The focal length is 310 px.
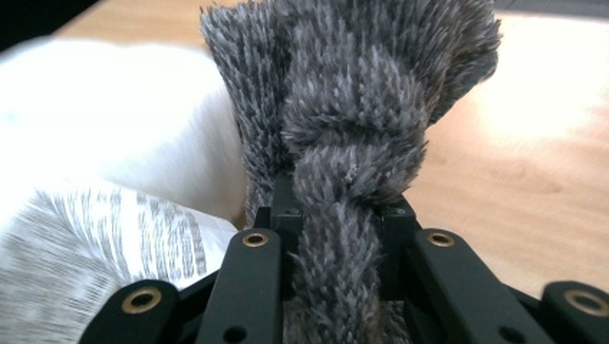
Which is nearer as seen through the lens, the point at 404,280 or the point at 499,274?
the point at 404,280

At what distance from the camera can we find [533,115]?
0.743 ft

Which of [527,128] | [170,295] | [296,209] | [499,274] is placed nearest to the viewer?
[170,295]

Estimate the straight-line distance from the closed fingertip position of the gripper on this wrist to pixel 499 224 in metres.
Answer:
0.14

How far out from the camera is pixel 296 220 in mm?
77

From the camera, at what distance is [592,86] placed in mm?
231

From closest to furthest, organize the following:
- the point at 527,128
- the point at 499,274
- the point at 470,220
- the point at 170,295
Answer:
the point at 170,295 → the point at 499,274 → the point at 470,220 → the point at 527,128

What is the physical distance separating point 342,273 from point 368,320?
0.50 inches

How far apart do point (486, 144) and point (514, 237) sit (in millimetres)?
70

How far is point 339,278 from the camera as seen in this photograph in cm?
7.1

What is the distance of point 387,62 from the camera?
2.84 inches

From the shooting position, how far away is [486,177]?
206 millimetres

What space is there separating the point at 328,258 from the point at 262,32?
60 millimetres

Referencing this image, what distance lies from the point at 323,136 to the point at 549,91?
246mm

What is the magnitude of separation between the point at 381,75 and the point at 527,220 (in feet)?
0.56

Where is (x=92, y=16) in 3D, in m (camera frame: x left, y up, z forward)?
(0.324, 0.239, 0.475)

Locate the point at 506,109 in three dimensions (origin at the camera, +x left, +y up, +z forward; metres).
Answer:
(-0.153, 0.047, 0.234)

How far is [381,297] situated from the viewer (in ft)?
0.25

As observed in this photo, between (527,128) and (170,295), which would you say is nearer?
(170,295)

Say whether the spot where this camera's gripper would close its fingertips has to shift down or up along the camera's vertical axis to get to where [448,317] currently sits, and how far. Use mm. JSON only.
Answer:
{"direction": "down", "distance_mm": 18}

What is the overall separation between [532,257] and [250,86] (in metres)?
0.18

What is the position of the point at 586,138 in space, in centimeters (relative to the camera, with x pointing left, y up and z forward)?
(-19.0, 2.2, 20.8)

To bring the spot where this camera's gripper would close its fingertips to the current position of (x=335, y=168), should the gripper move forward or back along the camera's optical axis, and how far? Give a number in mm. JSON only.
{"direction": "back", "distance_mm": 37}

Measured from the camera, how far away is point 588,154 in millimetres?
202

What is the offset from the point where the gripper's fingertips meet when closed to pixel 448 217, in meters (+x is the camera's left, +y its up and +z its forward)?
(-0.082, -0.022, 0.083)

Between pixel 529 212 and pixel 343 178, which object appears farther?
pixel 529 212

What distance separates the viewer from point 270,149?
0.09 metres
